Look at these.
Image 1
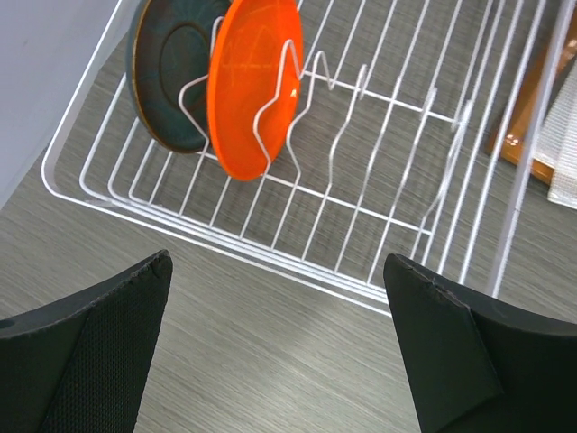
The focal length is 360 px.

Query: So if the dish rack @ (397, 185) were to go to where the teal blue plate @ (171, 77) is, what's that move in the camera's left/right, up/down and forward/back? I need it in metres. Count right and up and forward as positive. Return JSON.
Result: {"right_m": -0.20, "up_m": 0.08, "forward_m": -0.07}
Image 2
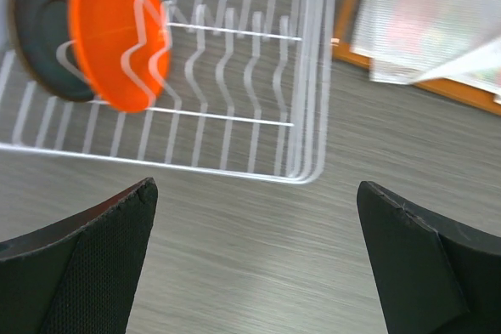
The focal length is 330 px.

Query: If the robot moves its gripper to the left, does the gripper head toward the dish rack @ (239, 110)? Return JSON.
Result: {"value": true}
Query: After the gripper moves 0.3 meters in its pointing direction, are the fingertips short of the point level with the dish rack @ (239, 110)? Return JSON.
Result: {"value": false}
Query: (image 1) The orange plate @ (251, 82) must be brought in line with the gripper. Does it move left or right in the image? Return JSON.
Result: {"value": "right"}
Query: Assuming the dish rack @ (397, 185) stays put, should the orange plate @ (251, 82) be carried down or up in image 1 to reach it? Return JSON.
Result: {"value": "down"}
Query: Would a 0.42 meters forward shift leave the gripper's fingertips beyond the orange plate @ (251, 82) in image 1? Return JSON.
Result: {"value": true}
